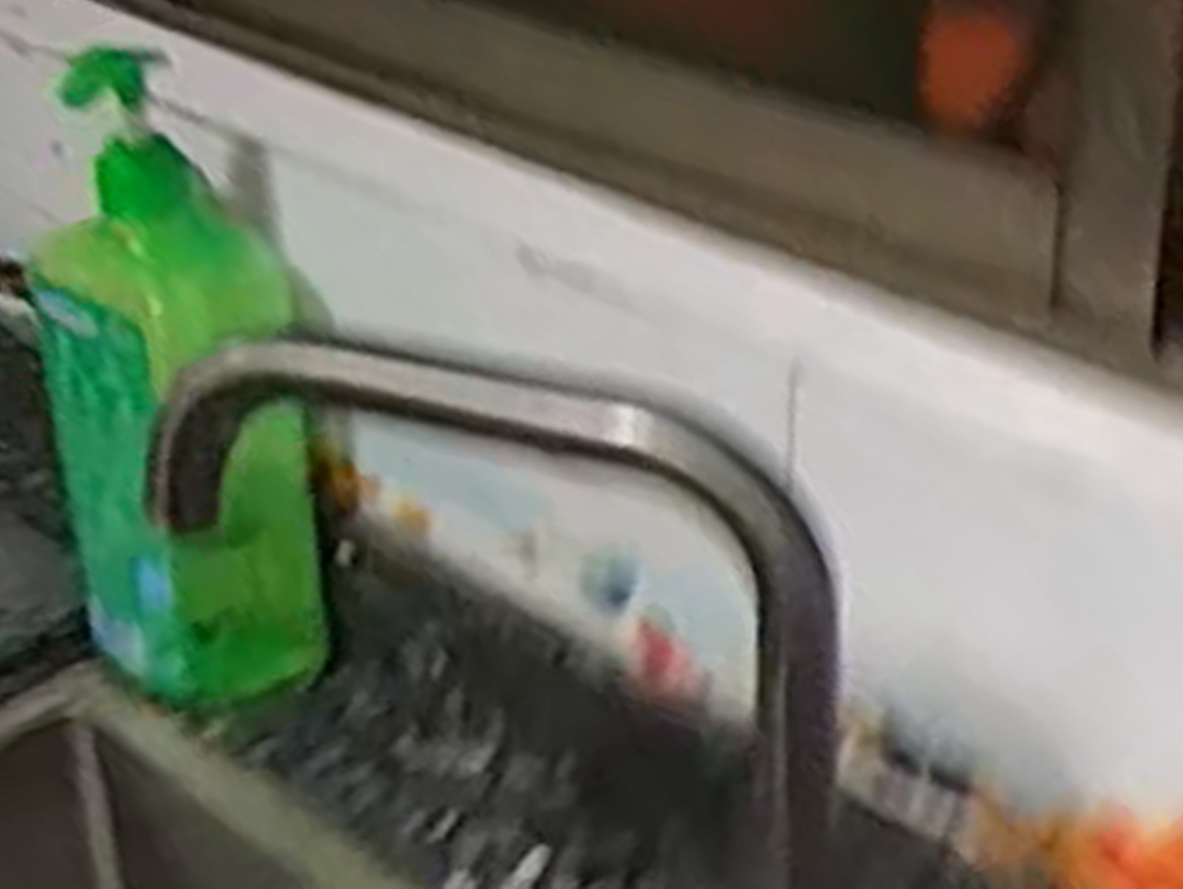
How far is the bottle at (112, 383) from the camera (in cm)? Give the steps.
Edge pixels: (116, 45), (234, 704)
Actual size ≈ 27.0 cm
Size in pixels = √((234 - 116)² + (704 - 45)²) = 669 px
Focal length ≈ 2000 px
Depth = focal length · actual size / size in pixels = 2000 · 27.0 / 669 = 80.7 cm
